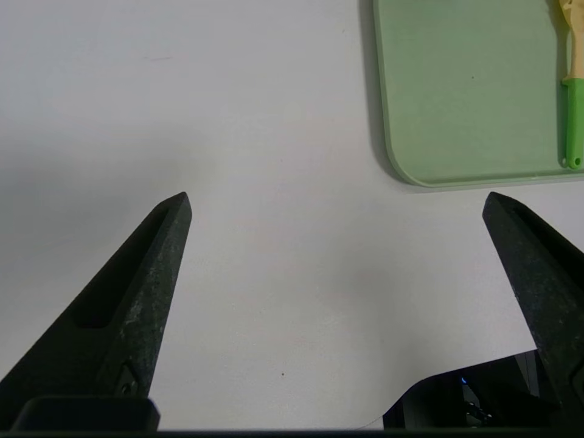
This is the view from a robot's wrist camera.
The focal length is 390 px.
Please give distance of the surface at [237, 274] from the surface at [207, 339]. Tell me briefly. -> About 1.8 in apart.
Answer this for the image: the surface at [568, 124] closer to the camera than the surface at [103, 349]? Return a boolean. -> False
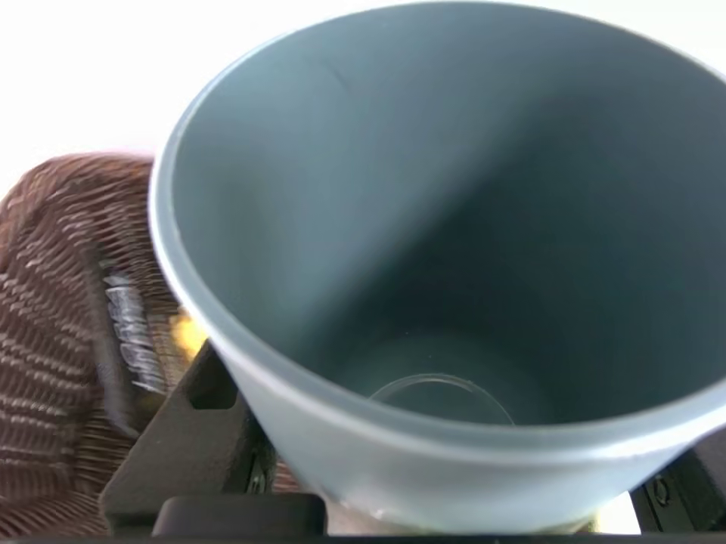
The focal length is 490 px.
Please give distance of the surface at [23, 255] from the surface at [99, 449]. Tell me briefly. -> About 4.5 in apart.
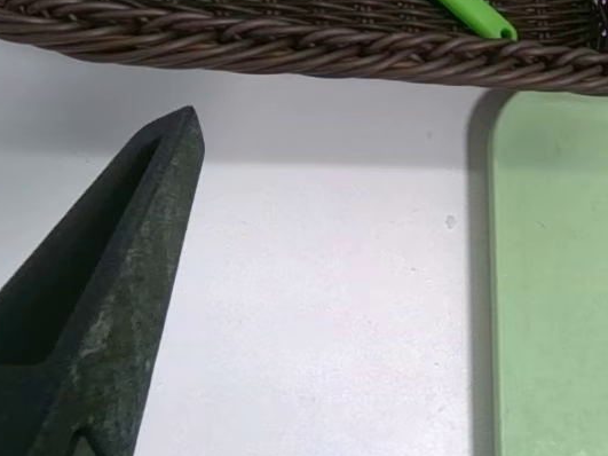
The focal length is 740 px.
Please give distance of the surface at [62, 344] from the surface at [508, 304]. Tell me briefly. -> About 10.8 in apart.
